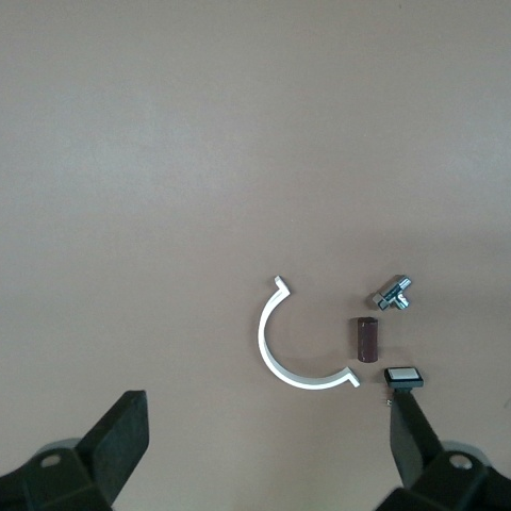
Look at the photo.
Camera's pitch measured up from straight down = 10°
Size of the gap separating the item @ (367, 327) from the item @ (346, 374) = 2.2 centimetres
